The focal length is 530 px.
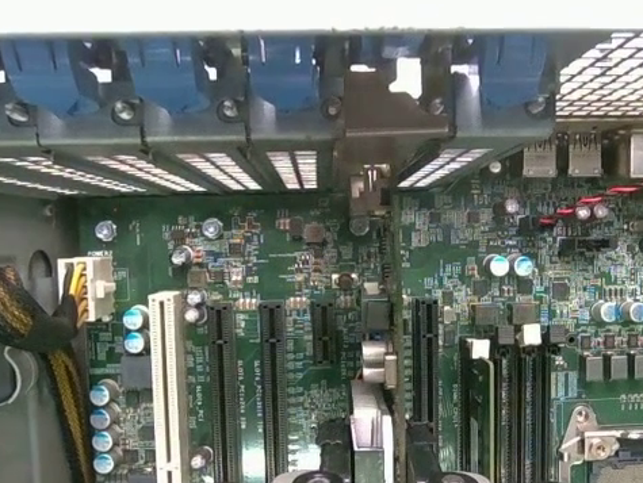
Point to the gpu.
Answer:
[375, 436]

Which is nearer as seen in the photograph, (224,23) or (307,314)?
(224,23)

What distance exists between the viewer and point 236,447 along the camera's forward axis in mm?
214

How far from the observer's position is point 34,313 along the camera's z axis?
0.152 meters

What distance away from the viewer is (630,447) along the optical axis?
0.213m

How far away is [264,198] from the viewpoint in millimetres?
216

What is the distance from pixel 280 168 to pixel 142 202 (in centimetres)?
8.9

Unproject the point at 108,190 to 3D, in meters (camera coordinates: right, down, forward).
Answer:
(-0.073, -0.018, 0.189)

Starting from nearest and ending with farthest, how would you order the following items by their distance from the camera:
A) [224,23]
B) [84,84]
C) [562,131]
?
[224,23], [84,84], [562,131]

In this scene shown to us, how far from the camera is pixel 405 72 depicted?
0.345 feet

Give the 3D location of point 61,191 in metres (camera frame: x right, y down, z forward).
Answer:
(-0.089, -0.017, 0.189)

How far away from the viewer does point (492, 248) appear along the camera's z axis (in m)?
0.216

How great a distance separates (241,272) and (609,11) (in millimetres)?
169

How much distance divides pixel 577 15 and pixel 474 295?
0.527 feet

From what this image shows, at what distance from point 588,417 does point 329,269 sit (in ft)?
0.413

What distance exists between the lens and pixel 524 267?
8.32 inches

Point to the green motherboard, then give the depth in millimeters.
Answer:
(555, 253), 215 millimeters

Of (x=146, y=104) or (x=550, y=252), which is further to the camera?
(x=550, y=252)

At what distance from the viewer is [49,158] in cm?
12.3
